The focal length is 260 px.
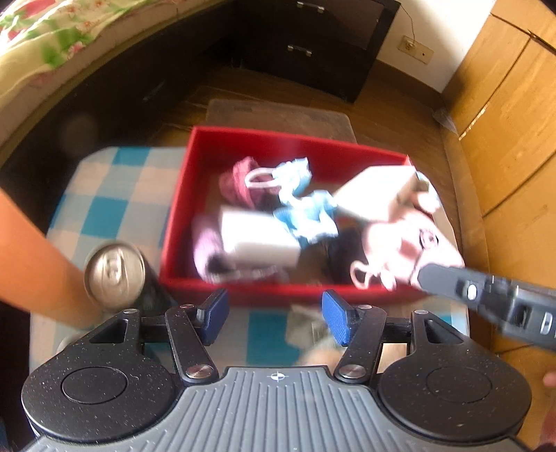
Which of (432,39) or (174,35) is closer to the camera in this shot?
(174,35)

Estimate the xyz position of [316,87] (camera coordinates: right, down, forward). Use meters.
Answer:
(0.154, -0.588, 0.909)

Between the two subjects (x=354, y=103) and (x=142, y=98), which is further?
(x=354, y=103)

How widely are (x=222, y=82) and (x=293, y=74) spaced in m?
0.28

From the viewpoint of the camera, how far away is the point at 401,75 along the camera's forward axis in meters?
1.02

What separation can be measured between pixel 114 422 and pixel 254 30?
106.5 centimetres

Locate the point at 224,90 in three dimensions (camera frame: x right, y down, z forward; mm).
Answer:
(-194, -525, 827)

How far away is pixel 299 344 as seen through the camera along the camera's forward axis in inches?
9.66

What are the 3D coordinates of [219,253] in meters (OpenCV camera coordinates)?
(-0.041, 0.013, 0.181)

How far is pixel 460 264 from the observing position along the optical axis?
187 mm

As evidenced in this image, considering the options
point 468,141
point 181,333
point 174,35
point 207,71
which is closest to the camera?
point 181,333

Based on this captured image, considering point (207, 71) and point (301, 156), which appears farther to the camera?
point (207, 71)

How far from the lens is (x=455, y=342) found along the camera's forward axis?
0.07 meters

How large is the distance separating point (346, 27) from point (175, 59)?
0.56 metres

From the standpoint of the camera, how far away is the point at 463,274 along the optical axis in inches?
3.86

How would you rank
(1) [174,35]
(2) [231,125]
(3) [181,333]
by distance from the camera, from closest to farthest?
(3) [181,333]
(2) [231,125]
(1) [174,35]

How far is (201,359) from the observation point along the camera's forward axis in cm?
6.4

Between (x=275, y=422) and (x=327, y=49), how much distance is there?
3.290ft

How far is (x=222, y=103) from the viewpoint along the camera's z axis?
421 mm

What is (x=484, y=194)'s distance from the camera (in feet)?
2.04

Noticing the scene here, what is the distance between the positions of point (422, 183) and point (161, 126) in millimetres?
742

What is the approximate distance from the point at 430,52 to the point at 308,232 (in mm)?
1301

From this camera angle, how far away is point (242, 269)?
0.623 ft
